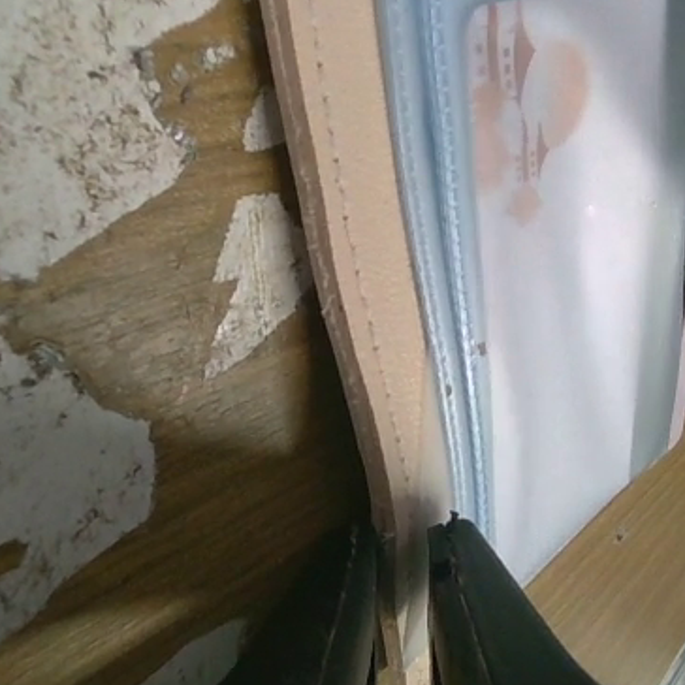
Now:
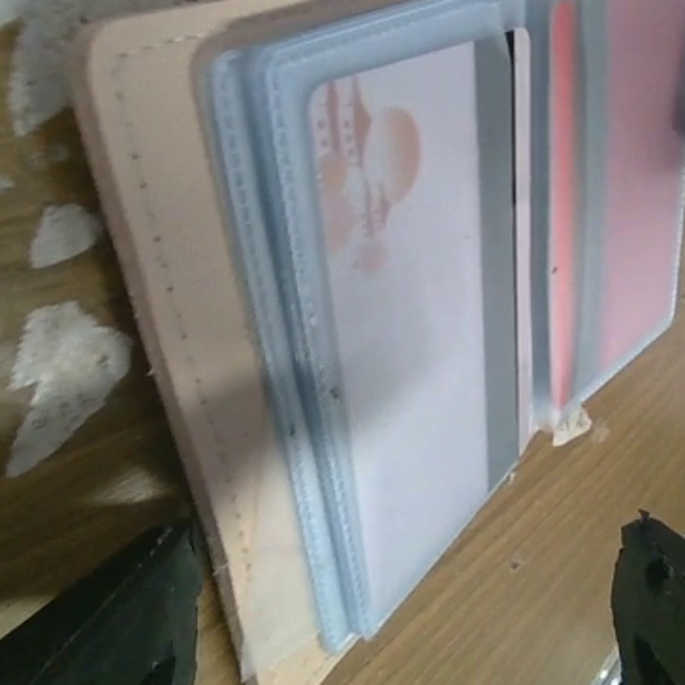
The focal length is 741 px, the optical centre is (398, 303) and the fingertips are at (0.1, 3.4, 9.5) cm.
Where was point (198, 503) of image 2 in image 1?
[365, 457]
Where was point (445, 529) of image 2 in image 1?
[577, 514]
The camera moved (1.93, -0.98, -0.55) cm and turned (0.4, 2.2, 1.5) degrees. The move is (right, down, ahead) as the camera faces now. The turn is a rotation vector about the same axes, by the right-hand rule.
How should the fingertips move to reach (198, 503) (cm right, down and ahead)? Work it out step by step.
Match in image 1: (365, 457)
Lens distortion: small
Without the rotation = (365, 457) rotated by (-0.4, -2.2, -1.5) degrees = (340, 464)
Parallax in x = 340 - 198 = 142 px
Pixels from centre = 340 - 398 = -58 px
Depth = (focal length × move right - pixels from centre × move ahead) / parallax = (741 × 1.93 - (-58) × (-0.55)) / 142 = (1430.13 - 31.9) / 142 = 1398.23 / 142 = 9.8 cm
Right of the camera = (x - centre x) × depth / focal length = (198 - 398) × 9.8 / 741 = -2.6 cm
Down from the camera = (y - centre y) × depth / focal length = (503 - 303) × 9.8 / 741 = 2.6 cm
Offset = (right, down, depth) - fingertips = (-2.6, 2.6, 9.8) - (0.1, 3.4, 9.5) = (-2.7, -0.8, 0.3) cm
Would the fingertips close on that exact spot? maybe
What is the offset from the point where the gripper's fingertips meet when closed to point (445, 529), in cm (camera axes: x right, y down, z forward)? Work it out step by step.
Match in image 1: (577, 514)
Lens distortion: small
Without the rotation = (577, 514) rotated by (-0.4, -2.2, -1.5) degrees = (553, 513)
Parallax in x = 553 - 445 = 108 px
Pixels from centre = 553 - 398 = 155 px
Depth = (focal length × move right - pixels from centre × move ahead) / parallax = (741 × 1.93 - 155 × (-0.55)) / 108 = (1430.13 - (-85.25)) / 108 = 1515.38 / 108 = 14.0 cm
Right of the camera = (x - centre x) × depth / focal length = (445 - 398) × 14.0 / 741 = 0.9 cm
Down from the camera = (y - centre y) × depth / focal length = (529 - 303) × 14.0 / 741 = 4.3 cm
Offset = (right, down, depth) - fingertips = (0.9, 4.3, 14.0) - (0.1, 3.4, 9.5) = (0.8, 0.9, 4.5) cm
Would the fingertips close on that exact spot? no
